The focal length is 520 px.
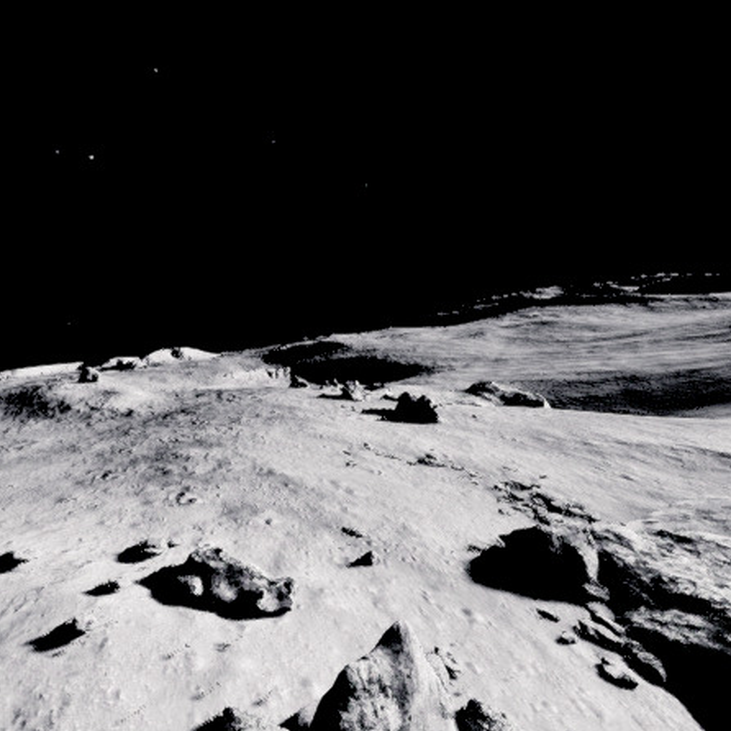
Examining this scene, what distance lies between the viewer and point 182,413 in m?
58.0

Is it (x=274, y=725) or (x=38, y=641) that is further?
(x=38, y=641)

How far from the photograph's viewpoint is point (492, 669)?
14.3 meters

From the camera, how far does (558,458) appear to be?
42950mm

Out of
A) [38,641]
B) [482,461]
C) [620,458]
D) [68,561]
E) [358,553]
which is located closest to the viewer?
[38,641]

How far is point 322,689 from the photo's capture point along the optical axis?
37.8 feet

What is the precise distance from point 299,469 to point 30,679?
21.2 meters

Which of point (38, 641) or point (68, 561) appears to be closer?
point (38, 641)

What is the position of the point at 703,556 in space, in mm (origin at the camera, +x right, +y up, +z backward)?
(14404, -8175, -24334)

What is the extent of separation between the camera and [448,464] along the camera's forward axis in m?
37.3

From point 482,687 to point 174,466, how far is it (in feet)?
73.8

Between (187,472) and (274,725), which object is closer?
(274,725)

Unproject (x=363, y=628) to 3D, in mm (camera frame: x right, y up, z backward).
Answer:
(-134, -6961, -14439)

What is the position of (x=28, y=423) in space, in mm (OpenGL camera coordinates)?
(-41438, -7298, -62042)

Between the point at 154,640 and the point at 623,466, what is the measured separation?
38523 mm

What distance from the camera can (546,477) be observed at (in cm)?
3698

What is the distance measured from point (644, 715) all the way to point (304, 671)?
8.76 metres

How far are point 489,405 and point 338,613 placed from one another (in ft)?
208

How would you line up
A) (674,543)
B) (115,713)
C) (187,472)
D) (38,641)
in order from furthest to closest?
(187,472)
(674,543)
(38,641)
(115,713)

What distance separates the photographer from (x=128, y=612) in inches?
482

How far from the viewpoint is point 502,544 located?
79.0 ft

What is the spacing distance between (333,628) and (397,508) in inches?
479

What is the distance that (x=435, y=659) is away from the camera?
13520mm
